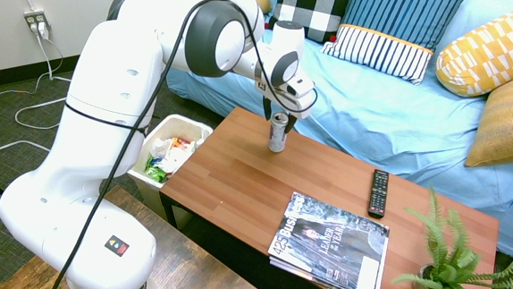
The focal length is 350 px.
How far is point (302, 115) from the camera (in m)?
0.975
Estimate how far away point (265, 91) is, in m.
1.064
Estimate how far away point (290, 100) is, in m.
0.990
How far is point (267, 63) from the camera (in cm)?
83.5
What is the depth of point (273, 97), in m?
1.045
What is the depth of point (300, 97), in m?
0.947
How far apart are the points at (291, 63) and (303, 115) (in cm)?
18.3
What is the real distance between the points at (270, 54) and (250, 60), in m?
0.050
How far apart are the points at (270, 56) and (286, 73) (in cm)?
5.7
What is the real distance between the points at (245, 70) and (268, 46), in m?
0.080
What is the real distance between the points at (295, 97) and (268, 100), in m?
0.146
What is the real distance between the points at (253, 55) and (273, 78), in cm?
7.4
